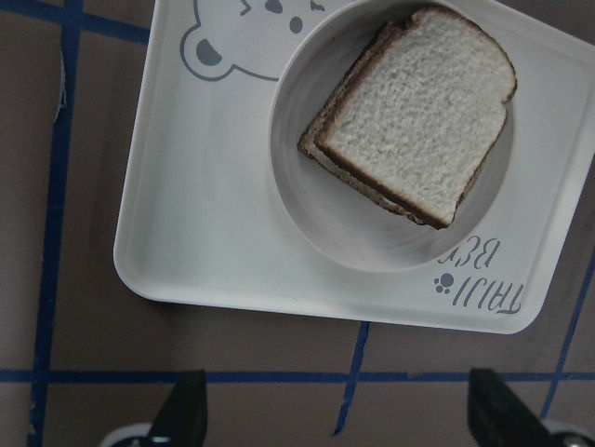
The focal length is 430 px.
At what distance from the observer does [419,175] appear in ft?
0.954

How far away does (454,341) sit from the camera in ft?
1.357

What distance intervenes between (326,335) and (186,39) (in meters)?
0.250

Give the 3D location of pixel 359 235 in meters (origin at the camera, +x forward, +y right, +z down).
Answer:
(0.339, 0.047, 0.008)

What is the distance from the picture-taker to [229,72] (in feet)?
0.951

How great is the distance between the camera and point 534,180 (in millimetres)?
387

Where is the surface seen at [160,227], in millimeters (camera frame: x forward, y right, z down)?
(300, -97, 2)

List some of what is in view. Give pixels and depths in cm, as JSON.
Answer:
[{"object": "plate", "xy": [297, 178], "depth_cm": 31.1}, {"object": "bread", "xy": [418, 112], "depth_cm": 28.3}, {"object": "tray", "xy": [186, 233], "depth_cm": 30.6}]

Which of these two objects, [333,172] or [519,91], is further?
[519,91]

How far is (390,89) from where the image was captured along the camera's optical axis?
27.6cm

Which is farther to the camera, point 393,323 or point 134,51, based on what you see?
point 393,323

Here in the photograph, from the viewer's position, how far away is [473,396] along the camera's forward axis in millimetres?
142

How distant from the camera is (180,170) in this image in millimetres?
294

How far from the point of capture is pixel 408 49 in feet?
0.896

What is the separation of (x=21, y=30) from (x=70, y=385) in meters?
0.244

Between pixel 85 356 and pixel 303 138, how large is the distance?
224 millimetres

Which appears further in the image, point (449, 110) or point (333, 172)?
point (333, 172)

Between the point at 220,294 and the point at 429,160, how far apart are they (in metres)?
0.179
